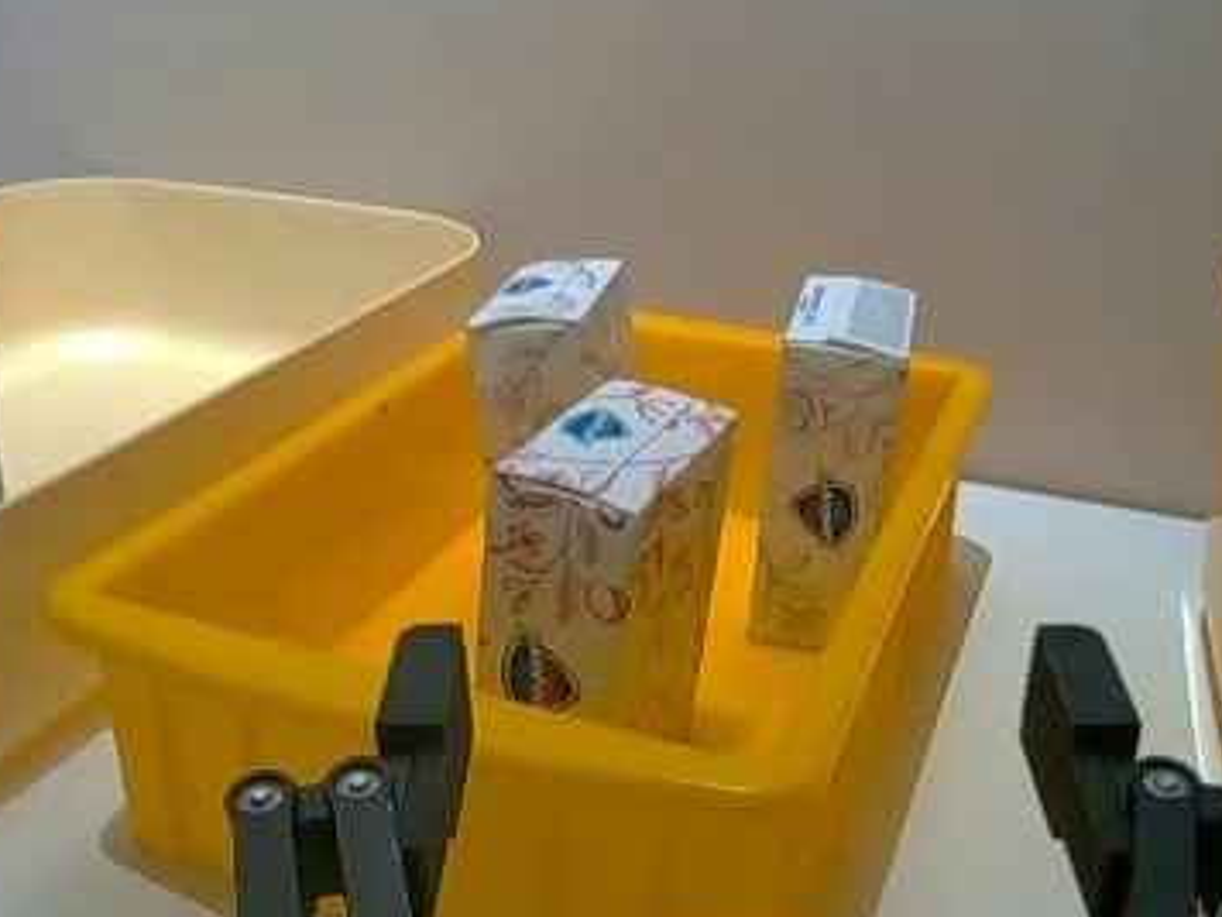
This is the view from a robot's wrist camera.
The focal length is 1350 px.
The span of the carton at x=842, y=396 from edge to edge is 0.032 meters.
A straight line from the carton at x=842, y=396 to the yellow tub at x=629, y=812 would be 0.152 meters long.
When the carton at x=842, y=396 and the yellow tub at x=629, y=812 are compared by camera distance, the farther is the carton.
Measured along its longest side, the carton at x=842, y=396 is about 0.111 meters.
